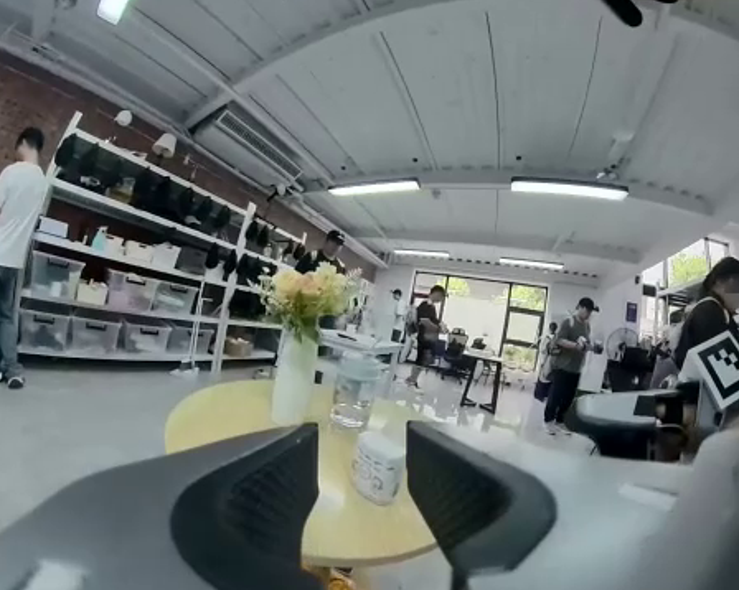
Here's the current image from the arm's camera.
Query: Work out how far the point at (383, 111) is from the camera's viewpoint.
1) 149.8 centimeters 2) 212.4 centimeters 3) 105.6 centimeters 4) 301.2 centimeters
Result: 2
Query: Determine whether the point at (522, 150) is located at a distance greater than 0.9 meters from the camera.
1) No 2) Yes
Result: 2
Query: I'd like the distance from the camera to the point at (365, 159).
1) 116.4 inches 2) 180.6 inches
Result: 1
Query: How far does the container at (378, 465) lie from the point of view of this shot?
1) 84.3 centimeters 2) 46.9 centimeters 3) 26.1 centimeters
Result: 3
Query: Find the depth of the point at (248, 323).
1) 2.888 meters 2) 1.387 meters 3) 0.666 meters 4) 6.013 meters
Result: 1
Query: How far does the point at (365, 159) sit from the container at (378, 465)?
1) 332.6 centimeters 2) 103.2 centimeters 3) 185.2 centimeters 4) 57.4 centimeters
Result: 1
